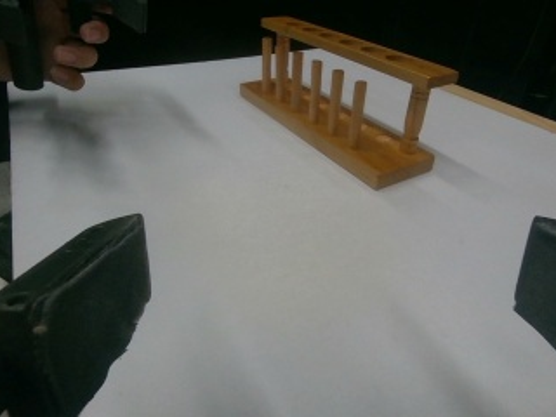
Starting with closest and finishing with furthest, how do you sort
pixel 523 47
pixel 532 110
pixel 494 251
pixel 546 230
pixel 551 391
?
1. pixel 546 230
2. pixel 551 391
3. pixel 494 251
4. pixel 523 47
5. pixel 532 110

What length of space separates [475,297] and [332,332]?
87 millimetres

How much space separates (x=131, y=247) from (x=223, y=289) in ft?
0.454

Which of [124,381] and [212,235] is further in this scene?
[212,235]

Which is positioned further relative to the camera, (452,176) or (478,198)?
(452,176)

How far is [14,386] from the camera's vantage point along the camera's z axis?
0.058 meters

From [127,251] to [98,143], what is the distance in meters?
0.314

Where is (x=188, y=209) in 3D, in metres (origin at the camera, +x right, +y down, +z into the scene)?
(-0.063, 0.001, 0.272)

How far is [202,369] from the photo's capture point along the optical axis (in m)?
0.173

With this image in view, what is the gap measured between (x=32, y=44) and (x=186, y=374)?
32.5cm

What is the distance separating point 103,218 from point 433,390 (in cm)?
22.5

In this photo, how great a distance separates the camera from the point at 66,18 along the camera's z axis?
0.347 metres

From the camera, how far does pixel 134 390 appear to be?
16.5 centimetres

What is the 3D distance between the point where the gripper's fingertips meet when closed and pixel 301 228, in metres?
0.145

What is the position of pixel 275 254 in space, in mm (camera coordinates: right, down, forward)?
(-1, 29, 235)

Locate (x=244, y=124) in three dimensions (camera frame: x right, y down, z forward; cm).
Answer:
(-3.5, -8.8, 39.5)

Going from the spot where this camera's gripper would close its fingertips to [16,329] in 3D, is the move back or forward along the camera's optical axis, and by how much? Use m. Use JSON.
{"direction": "back", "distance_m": 0.057}

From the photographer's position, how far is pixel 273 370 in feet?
0.567

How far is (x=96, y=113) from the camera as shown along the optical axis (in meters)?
0.407

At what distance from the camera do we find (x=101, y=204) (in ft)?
0.901

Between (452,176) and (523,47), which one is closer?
(452,176)

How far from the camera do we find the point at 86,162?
323mm

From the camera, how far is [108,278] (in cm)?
7.1

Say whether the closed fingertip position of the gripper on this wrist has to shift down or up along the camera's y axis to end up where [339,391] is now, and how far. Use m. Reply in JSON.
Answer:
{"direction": "down", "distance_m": 0.074}

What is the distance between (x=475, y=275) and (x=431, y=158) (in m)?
0.125

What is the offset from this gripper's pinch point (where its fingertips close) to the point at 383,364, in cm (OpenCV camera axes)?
(3.6, 6.7, 6.4)

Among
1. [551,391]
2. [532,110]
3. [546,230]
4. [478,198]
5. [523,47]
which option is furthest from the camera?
[532,110]
